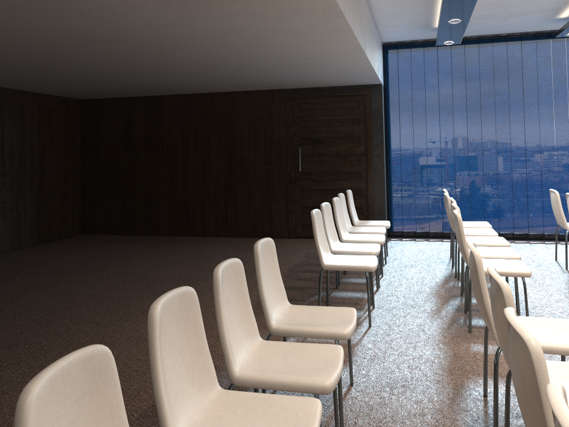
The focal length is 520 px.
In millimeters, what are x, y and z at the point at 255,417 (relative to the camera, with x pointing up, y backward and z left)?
(-719, -2005, 104)

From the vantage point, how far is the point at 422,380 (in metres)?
3.39

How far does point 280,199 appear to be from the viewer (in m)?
8.68

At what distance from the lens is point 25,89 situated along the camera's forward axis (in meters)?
7.85

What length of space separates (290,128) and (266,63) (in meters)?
2.58

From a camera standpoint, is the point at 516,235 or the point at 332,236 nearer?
the point at 332,236

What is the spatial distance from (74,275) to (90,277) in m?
0.24

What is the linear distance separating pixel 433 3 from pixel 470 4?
819mm

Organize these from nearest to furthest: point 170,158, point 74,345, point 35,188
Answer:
1. point 74,345
2. point 35,188
3. point 170,158

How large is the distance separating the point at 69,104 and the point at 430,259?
21.6ft

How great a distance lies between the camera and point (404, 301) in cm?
504

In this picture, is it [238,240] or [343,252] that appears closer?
[343,252]

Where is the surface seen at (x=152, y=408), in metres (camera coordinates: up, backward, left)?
(-1.06, -3.09, 0.73)

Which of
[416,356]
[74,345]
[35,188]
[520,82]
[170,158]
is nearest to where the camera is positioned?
[416,356]

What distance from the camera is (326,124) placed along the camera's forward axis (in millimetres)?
8406

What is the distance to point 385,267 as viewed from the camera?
21.2 feet

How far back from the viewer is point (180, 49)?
5.10m

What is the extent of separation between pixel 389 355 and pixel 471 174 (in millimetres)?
5095

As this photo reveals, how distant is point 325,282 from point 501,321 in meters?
3.71

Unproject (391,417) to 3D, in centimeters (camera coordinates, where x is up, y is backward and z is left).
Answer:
(-105, -294, -56)

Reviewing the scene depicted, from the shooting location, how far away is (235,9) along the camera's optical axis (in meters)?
3.66

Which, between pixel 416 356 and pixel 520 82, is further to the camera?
pixel 520 82

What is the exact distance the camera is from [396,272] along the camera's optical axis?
245 inches
